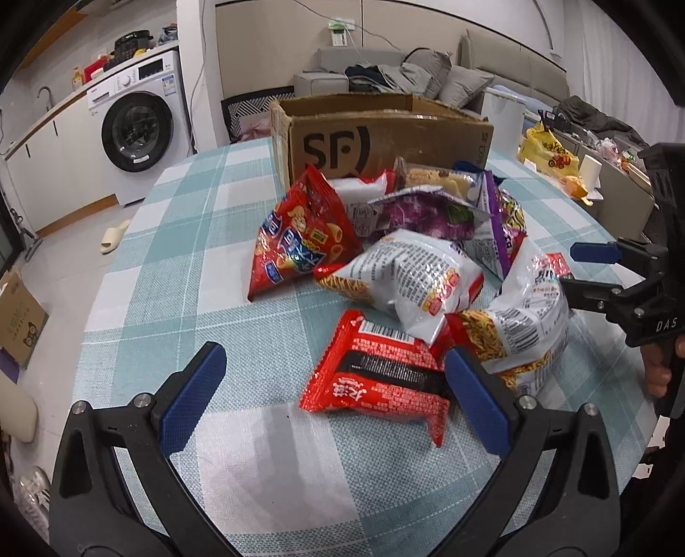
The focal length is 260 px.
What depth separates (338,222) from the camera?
213 mm

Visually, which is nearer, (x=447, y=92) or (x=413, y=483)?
(x=413, y=483)

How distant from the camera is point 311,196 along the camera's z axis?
18.8cm

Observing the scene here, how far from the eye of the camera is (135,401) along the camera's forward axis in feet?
0.189

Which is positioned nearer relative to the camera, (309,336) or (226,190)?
(309,336)

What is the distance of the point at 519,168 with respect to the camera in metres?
0.462

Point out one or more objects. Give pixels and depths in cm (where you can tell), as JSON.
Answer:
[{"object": "teal-and-white checked cloth", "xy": [180, 266], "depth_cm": 25.2}, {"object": "black band", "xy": [389, 369]}, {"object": "white-and-red noodle bag", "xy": [527, 326], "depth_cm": 10.9}]

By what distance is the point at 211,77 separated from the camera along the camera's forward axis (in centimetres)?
138.9

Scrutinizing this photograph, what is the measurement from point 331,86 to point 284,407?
156.2 cm

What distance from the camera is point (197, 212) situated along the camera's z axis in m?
0.332

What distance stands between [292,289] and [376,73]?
1.914 metres

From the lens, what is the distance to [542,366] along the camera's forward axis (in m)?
0.110

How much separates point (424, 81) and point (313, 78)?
0.871 m

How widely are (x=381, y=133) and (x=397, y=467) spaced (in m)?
0.261

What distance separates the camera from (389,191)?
0.754ft

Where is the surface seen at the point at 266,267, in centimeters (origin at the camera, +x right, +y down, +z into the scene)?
(-5.6, -0.1, 20.8)

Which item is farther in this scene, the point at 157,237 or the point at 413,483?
the point at 157,237

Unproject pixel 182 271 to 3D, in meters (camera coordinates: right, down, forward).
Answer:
(-0.161, 0.003, 0.245)
